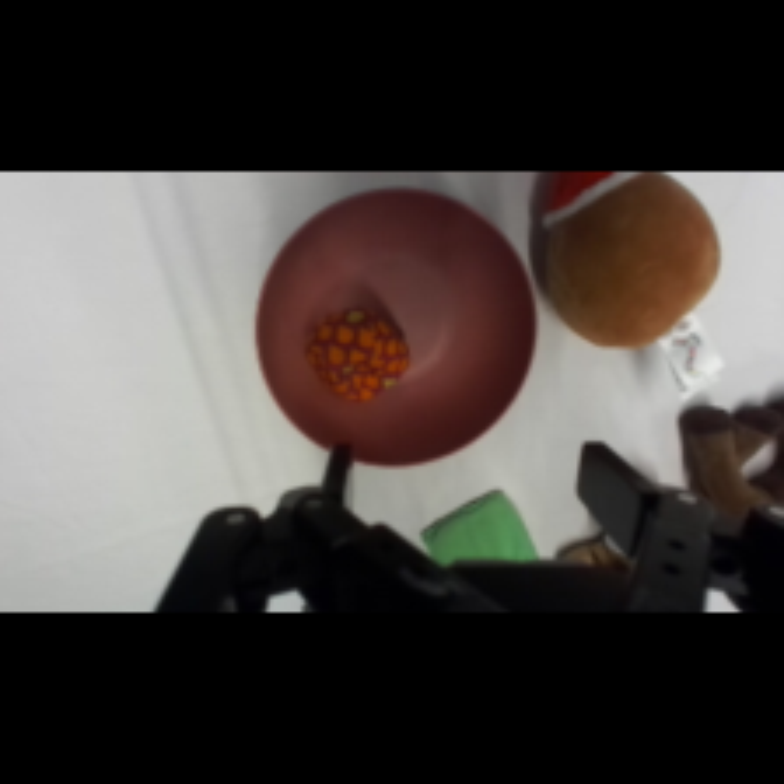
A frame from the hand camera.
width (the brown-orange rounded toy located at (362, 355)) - 6.5 centimetres
